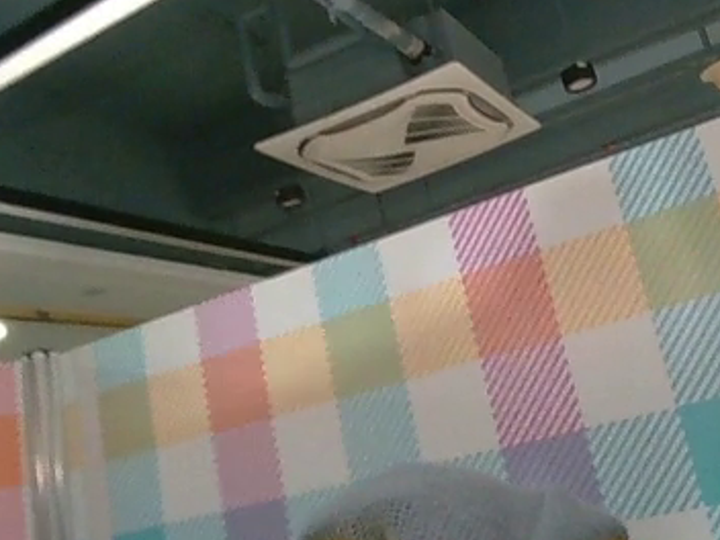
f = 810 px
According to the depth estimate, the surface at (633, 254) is 0.721 m from the camera.
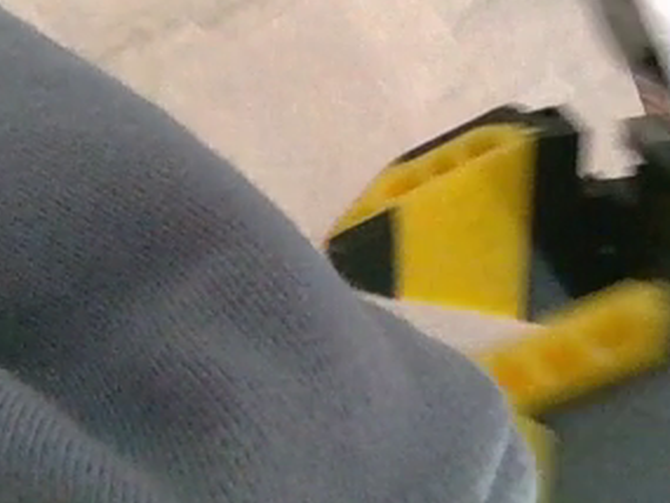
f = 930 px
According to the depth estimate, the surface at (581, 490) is 0.177 m from the camera.
